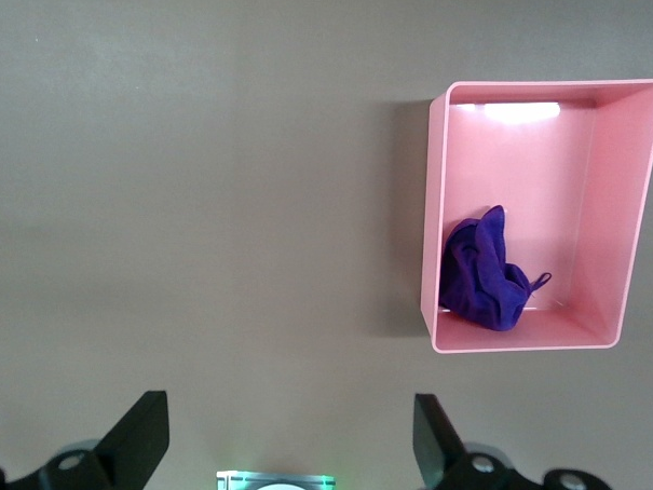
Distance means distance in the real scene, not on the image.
what is distance between pixel (281,321) and pixel (499,277)
305 millimetres
what is distance between pixel (562,13) and pixel (432,178)
262 millimetres
what is distance between pixel (232,221) and pixel (104,52)
262 millimetres
Estimate how far from the lens pixel (499,277) is.
515 millimetres
Estimate the camera's range to pixel (232,221).
575 millimetres
what is distance of pixel (432,178) to the camera
525 millimetres
So is pixel (562,13) further from the camera than 220 millimetres, would you say?
Yes
